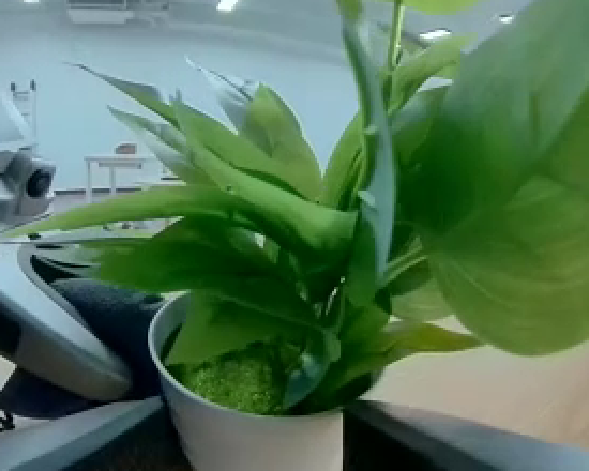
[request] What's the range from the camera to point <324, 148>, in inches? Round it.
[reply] 232 in
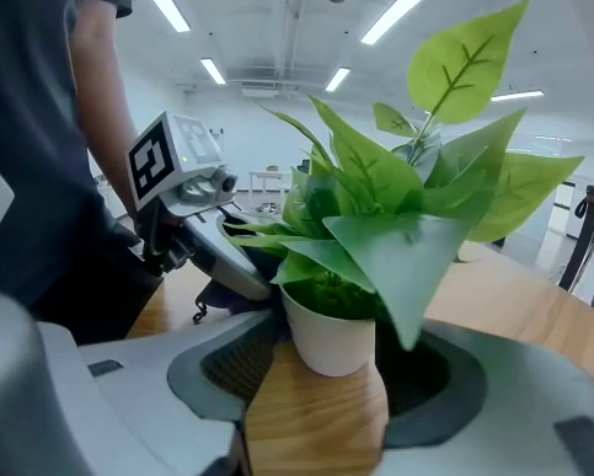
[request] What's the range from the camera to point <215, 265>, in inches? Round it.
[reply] 6 in
